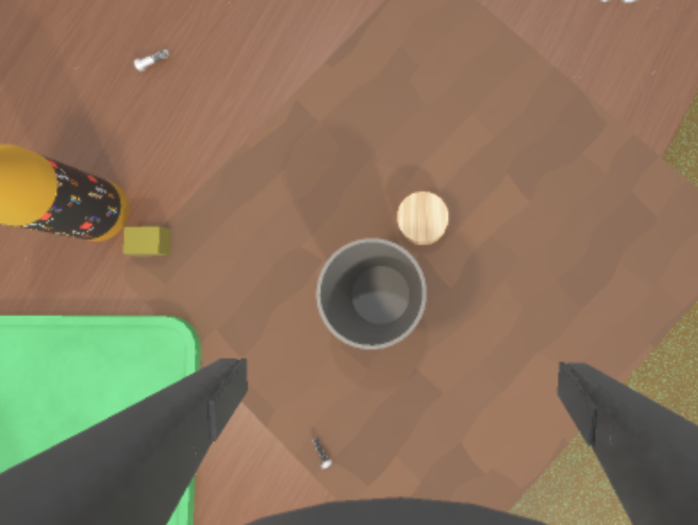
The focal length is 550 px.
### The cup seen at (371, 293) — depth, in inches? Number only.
20.7

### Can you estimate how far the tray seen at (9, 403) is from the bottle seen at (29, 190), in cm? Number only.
24.3

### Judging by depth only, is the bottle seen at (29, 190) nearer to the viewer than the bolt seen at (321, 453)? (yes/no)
Yes

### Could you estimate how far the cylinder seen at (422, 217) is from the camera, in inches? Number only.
19.8

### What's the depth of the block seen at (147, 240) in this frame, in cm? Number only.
53.9

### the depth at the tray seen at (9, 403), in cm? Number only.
56.9

